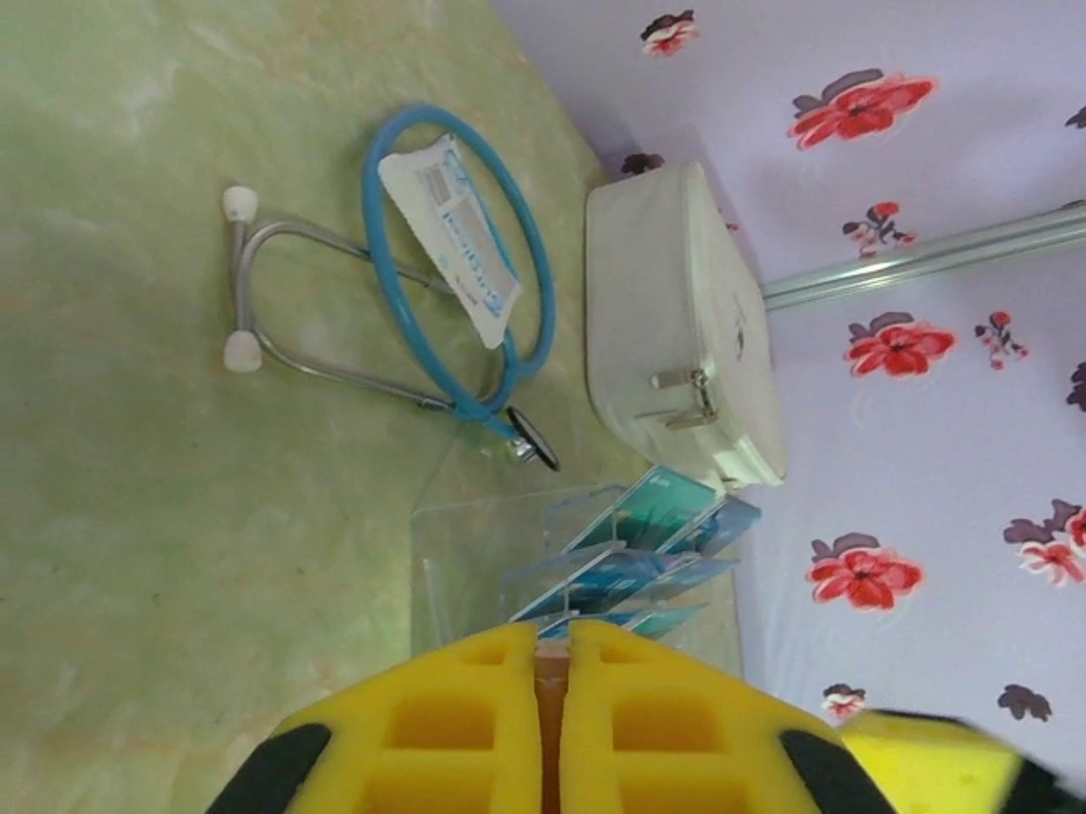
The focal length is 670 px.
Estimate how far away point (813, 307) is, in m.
0.873
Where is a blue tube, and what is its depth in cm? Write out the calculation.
Pixel: (469, 407)
Endpoints: (396, 114), (515, 386)
Size in the image = √((515 − 396)² + (386 − 114)²) = 297 px
Actual size ≈ 15.3 cm
Depth = focal length × actual size ÷ size in the image = 670 × 15.3 ÷ 297 = 34.5 cm
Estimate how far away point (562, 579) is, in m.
0.260
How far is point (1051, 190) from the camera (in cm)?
71.3
